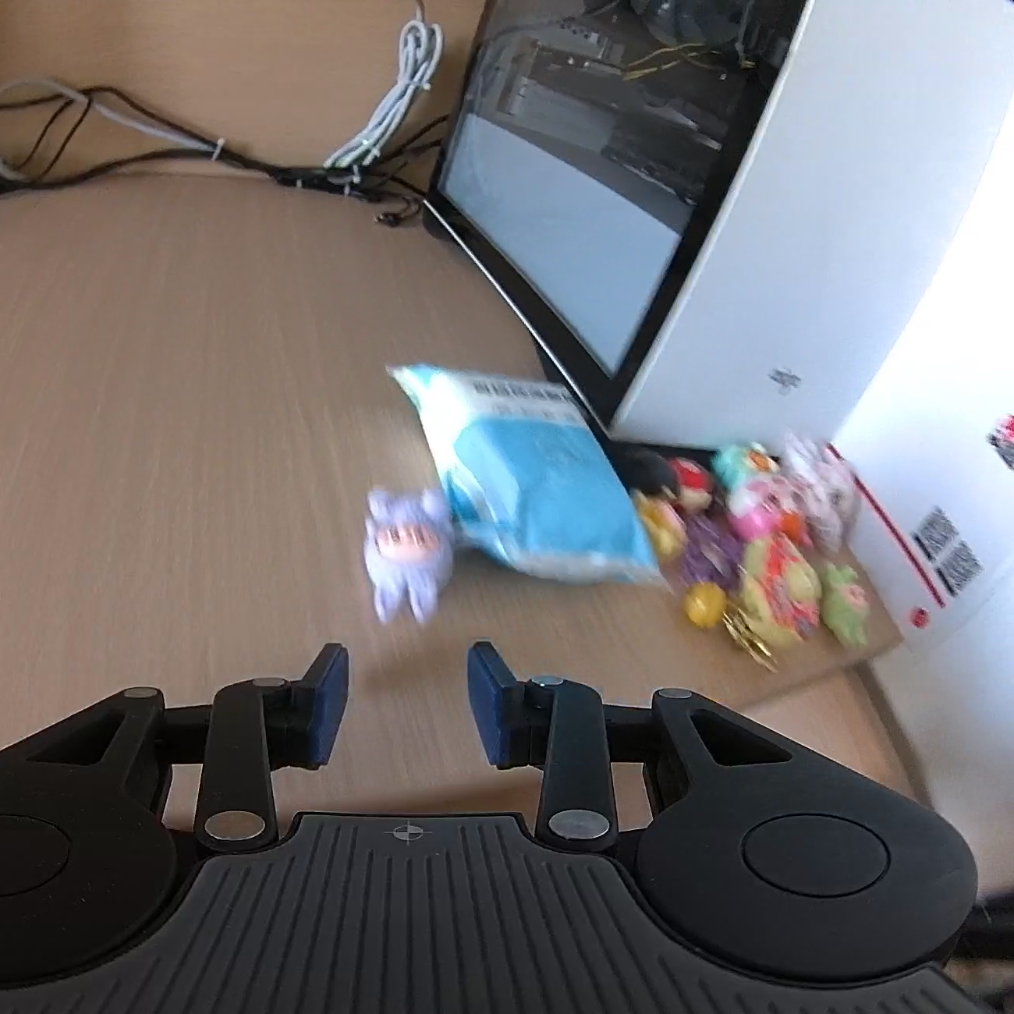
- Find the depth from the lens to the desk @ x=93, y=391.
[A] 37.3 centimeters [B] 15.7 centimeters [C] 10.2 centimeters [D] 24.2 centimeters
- D
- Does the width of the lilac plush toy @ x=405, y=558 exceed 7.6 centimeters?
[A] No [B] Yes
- A
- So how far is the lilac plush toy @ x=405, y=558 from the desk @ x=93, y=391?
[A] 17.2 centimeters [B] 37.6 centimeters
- A
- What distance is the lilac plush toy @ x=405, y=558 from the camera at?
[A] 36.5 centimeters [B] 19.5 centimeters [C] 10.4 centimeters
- B
